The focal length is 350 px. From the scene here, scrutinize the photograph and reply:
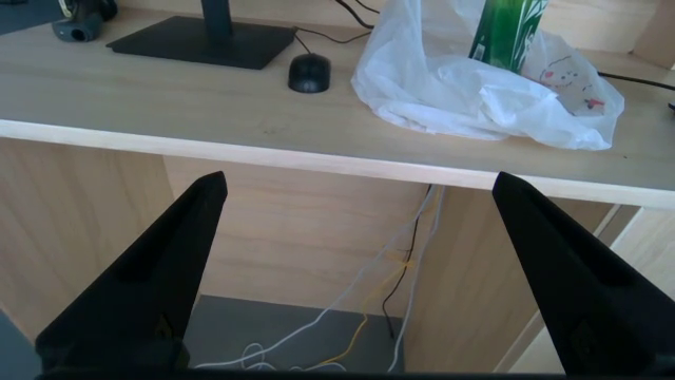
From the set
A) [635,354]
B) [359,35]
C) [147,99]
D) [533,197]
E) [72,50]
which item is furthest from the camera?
[359,35]

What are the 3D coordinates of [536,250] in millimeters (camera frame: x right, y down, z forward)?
(58, 15, 99)

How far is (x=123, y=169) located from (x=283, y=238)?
0.440 m

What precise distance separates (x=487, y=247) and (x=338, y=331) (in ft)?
2.250

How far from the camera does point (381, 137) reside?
13.10 inches

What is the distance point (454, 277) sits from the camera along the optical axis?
706 mm

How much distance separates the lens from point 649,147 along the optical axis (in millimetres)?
345

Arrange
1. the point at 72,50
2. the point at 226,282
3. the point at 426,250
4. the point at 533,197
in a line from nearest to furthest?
1. the point at 533,197
2. the point at 72,50
3. the point at 426,250
4. the point at 226,282

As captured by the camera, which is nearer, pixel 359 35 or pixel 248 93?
pixel 248 93

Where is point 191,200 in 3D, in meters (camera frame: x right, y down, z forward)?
(-0.043, 0.001, 0.104)

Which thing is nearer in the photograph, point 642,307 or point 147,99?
point 642,307

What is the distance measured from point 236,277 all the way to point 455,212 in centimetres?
75.5

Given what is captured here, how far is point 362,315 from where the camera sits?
1.147m

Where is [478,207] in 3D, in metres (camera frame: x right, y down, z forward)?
(0.256, 0.019, 0.617)

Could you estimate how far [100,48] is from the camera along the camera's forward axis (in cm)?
48.1

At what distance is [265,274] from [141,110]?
848 mm

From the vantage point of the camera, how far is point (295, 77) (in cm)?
40.3

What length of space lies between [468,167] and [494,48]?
17.0cm

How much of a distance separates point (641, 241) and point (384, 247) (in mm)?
654

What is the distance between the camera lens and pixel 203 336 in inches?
43.37

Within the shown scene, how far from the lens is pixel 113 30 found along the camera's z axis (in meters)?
0.541

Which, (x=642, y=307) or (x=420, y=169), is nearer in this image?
(x=642, y=307)

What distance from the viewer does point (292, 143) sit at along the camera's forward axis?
31.5 centimetres
